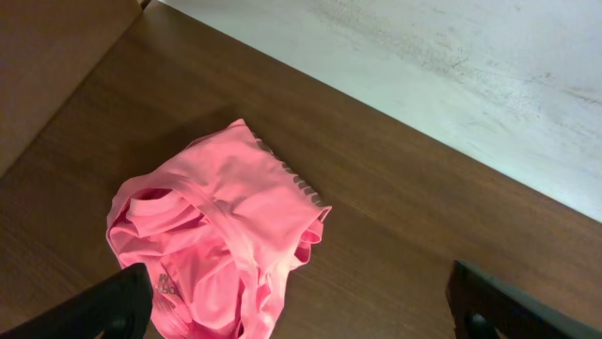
Q: Range to pixel <545, 241>, in millimeters? Return JSON.
A: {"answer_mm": 415}
Q: Tell me which of pixel <359, 221> and pixel <554, 99> sits nearer to the lens. Return JSON.
A: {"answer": "pixel <554, 99>"}
Q: What's the z-distance of pixel <507, 132> from the camera, in millimeters? Return JSON.
A: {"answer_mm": 358}
Q: Distance of pixel <110, 60> from camera < 700 millimeters? Return JSON.
A: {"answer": true}
Q: Tell me how far into the scene pixel <481, 169> sits, measured from the camera. Report lengths in millimeters. Return JSON.
A: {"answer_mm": 433}
Q: Estimate depth: pixel <62, 32>. Report lengths in millimeters. Return JSON.
A: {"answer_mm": 355}
Q: How far are pixel <507, 132> and pixel <62, 32> from each other, in millimeters? Return JSON.
A: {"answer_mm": 538}
